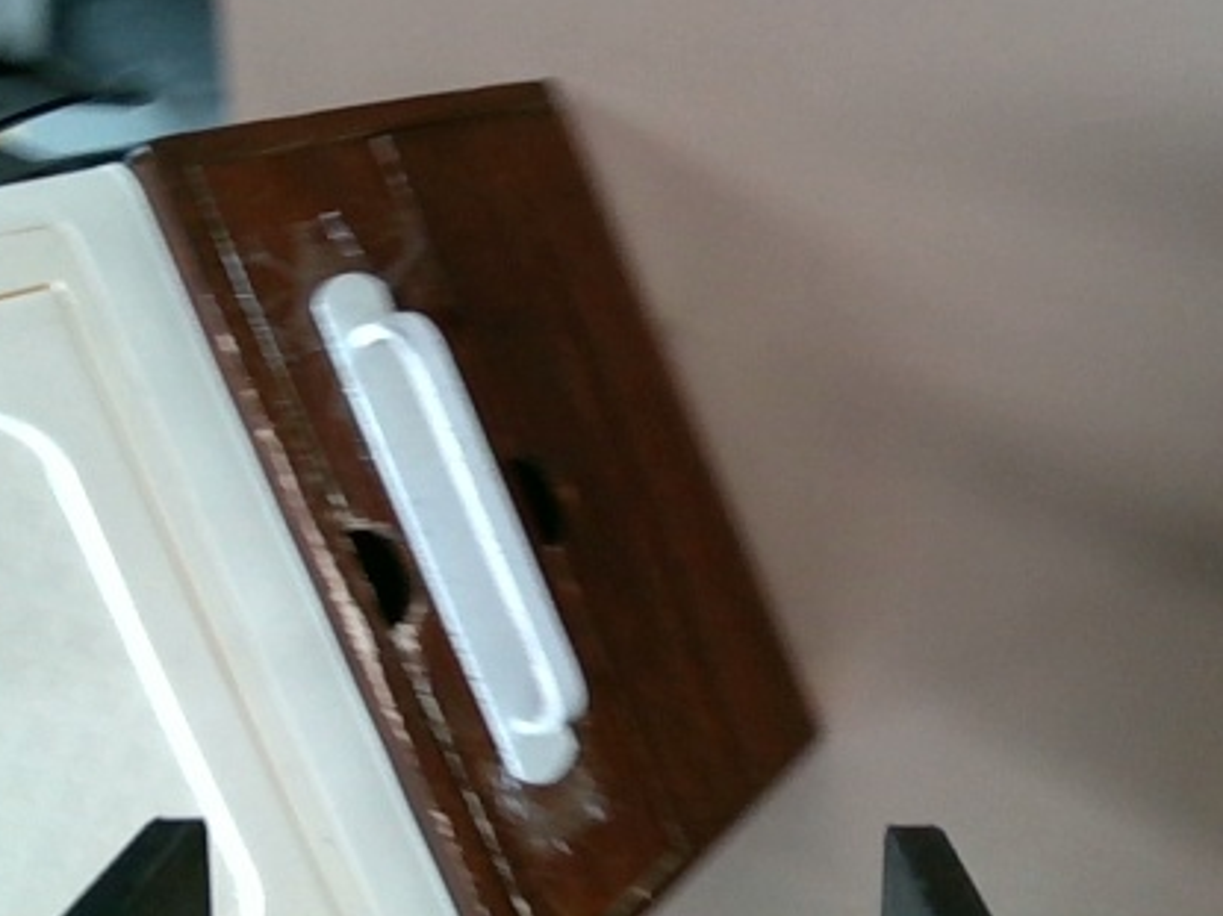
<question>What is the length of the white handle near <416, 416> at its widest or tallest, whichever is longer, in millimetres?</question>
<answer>211 millimetres</answer>
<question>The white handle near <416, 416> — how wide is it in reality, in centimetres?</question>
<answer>4.1 centimetres</answer>
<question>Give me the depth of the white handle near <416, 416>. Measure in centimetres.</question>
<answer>44.0 centimetres</answer>
